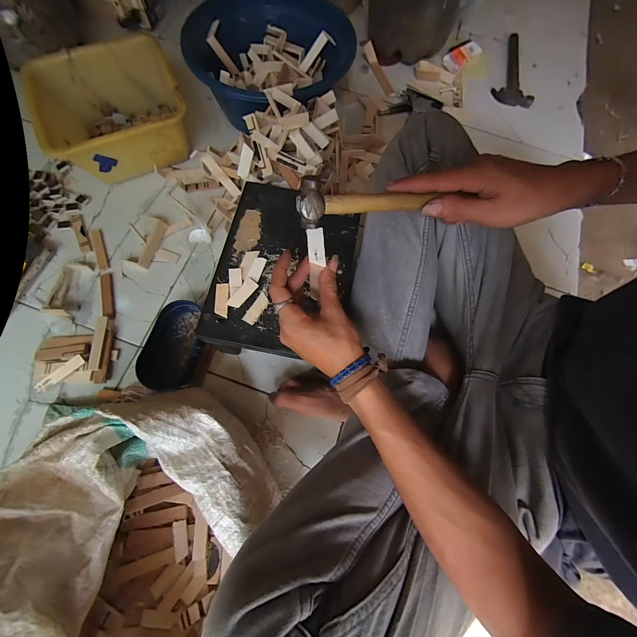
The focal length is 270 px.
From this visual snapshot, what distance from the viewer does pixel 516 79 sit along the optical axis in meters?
0.759

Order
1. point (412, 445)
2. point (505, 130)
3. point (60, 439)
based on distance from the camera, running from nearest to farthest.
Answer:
point (412, 445), point (60, 439), point (505, 130)

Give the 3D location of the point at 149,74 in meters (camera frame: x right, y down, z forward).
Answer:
(-0.375, -0.542, 0.609)

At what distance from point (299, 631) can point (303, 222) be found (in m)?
0.325

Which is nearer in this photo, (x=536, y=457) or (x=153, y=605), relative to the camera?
(x=536, y=457)

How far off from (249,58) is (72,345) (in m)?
0.716

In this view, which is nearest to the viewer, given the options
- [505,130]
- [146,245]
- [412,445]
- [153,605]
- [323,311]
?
[412,445]

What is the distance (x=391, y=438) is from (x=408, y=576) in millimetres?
111

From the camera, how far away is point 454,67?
0.766 metres

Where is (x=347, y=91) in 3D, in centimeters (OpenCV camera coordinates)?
(7.5, -58.6, 71.0)

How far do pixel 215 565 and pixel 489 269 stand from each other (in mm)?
586

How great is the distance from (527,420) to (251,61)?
0.872 metres

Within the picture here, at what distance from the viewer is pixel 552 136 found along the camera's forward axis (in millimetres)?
726

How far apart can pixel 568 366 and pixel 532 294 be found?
142mm

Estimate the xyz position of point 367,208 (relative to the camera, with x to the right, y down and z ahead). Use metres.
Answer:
(0.050, -0.112, 0.279)

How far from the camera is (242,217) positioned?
44.3 centimetres

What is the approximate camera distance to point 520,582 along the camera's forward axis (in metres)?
0.206

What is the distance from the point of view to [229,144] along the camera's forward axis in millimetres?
682

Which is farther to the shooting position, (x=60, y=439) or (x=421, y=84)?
(x=421, y=84)

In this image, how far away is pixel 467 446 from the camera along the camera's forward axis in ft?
1.064

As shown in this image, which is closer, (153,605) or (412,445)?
(412,445)

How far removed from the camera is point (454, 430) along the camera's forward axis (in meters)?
0.339

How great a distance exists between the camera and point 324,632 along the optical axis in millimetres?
191
